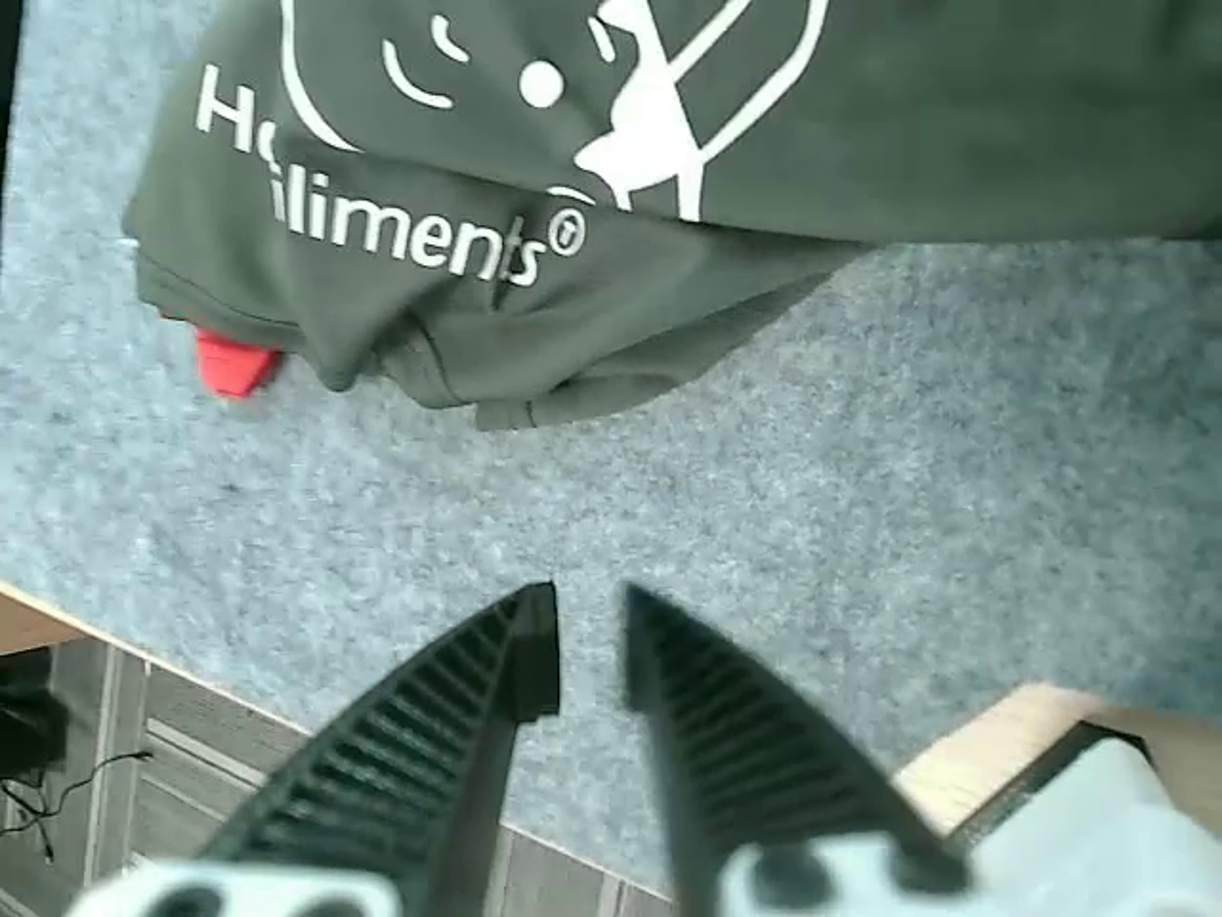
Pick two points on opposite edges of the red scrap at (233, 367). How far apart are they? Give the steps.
Actual size ≈ 1.9 cm
Edge pixels: (226, 397), (240, 343)
Size in the image = √((240 − 226)² + (397 − 343)²) = 56 px
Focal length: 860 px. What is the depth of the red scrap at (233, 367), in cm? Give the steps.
Distance = focal length × actual size ÷ size in the image = 860 × 1.9 ÷ 56 = 29.2 cm
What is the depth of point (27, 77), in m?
0.358
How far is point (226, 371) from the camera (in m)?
0.297
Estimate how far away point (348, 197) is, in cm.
22.4
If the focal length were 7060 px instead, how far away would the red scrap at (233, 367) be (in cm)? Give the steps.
Distance = focal length × actual size ÷ size in the image = 7060 × 1.9 ÷ 56 = 239.5 cm
